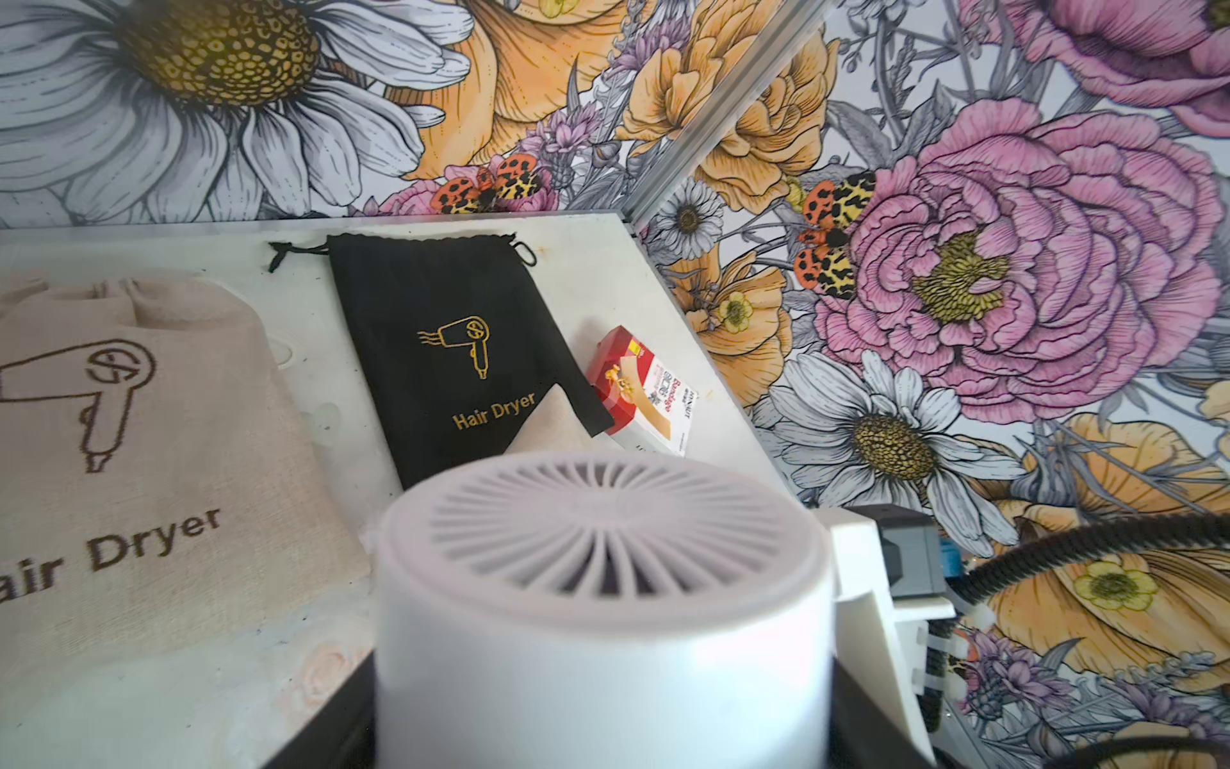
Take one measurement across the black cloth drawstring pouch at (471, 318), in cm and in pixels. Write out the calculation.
Real size ≈ 20.1 cm
Edge pixels: (365, 376), (534, 284)
Size in the image = √((534 − 365)² + (376 − 284)²) = 192 px
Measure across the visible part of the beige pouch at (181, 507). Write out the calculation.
Real size ≈ 19.7 cm
Edge pixels: (177, 280), (184, 645)
Size in the image = √((184 − 177)² + (645 − 280)²) = 365 px
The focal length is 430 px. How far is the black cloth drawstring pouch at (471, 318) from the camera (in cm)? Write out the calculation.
Distance from the camera = focal length × real size / size in the image = 430 × 20.1 / 192 = 45.0 cm
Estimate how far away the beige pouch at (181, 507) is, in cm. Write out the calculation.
Distance from the camera = focal length × real size / size in the image = 430 × 19.7 / 365 = 23.2 cm
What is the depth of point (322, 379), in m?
0.346
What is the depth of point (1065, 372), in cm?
49.3
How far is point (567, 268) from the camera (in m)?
0.590
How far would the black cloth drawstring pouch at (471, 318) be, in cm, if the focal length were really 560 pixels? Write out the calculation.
Distance from the camera = focal length × real size / size in the image = 560 × 20.1 / 192 = 58.6 cm
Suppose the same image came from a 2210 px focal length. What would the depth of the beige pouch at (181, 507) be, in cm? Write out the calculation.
Distance from the camera = focal length × real size / size in the image = 2210 × 19.7 / 365 = 119.3 cm
